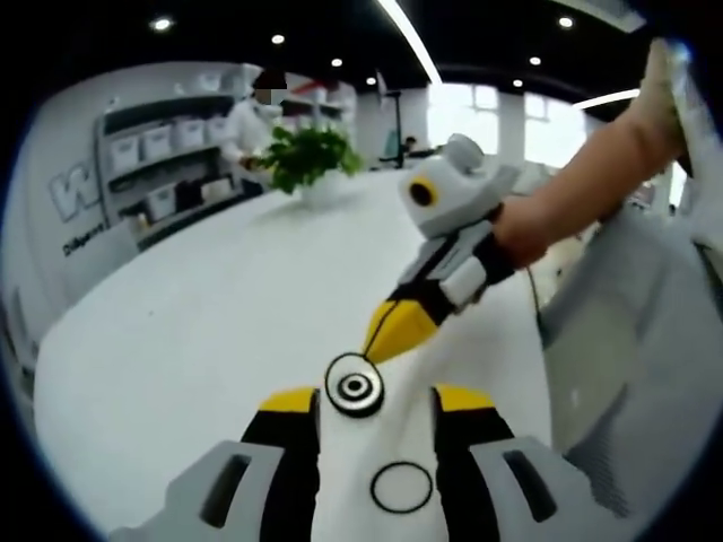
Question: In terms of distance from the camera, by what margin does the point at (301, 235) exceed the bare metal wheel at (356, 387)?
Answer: 37.3 centimeters

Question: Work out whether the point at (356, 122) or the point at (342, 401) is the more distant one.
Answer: the point at (356, 122)

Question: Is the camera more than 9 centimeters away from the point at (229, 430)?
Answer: yes

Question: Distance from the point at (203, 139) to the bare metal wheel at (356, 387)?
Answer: 236.7 centimeters

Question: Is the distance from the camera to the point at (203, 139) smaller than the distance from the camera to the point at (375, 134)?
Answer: yes

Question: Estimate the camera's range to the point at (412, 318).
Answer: 15.0 centimeters

